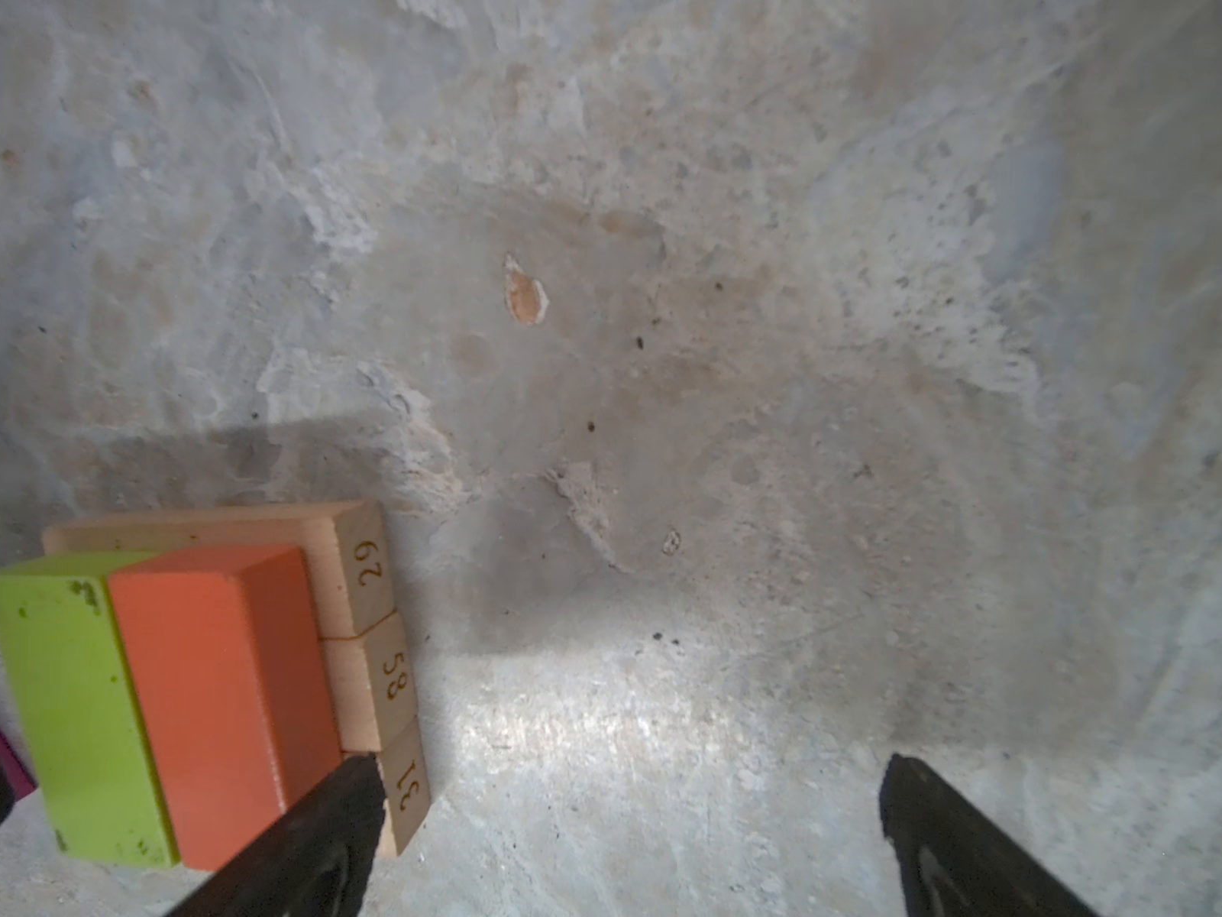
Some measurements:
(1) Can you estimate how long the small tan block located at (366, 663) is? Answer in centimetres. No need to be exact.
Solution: 2
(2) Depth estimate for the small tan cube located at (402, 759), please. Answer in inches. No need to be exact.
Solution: 5
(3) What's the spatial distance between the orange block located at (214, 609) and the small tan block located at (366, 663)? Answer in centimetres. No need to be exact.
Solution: 3
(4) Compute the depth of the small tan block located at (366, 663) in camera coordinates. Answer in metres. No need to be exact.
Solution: 0.11
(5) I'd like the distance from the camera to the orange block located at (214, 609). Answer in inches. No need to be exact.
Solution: 4
